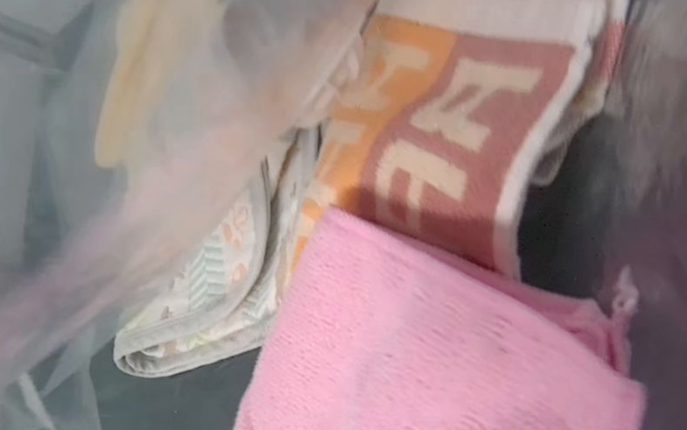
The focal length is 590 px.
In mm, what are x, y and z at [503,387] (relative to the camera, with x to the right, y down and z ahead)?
(46, 47, 170)

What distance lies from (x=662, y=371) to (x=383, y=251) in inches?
3.91

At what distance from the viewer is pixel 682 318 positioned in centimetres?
20.4

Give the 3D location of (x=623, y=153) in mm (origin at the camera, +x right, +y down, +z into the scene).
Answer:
(101, -19, 233)

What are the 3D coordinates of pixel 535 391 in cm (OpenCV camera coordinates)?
(5.3, 4.6, 16.4)

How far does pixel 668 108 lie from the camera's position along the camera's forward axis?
0.745 feet

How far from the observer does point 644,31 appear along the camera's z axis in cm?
24.1

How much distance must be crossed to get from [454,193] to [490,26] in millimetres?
78

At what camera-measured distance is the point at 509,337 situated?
17.4cm

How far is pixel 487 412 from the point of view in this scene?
170 mm

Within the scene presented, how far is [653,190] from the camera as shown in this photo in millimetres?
222

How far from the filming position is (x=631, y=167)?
0.752ft

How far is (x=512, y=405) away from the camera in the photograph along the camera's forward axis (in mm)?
166

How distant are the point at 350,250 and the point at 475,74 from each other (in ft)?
0.275

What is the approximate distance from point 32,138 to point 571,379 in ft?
2.361

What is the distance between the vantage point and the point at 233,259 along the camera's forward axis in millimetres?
327

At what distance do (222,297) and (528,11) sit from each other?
0.650ft

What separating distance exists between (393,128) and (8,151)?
608mm
